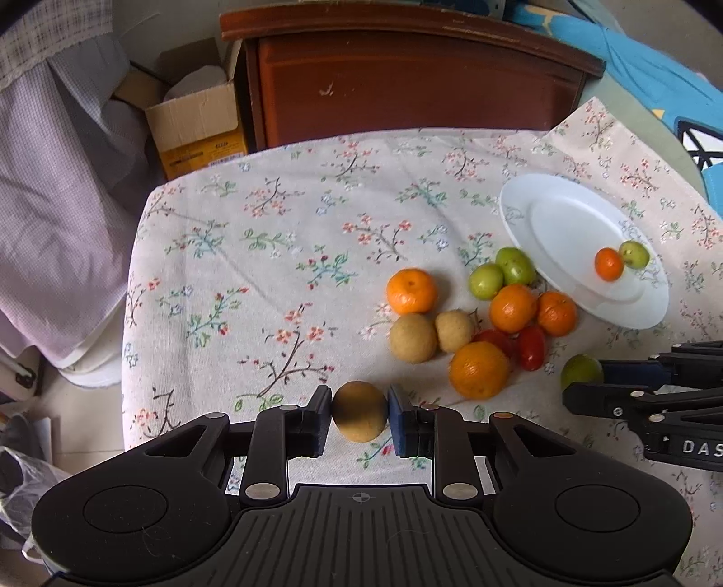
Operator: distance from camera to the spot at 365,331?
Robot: 21.1 cm.
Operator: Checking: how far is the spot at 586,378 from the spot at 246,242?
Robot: 25.8 cm.
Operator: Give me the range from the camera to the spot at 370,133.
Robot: 33.7 cm.
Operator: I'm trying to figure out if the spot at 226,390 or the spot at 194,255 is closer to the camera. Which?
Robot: The spot at 226,390.
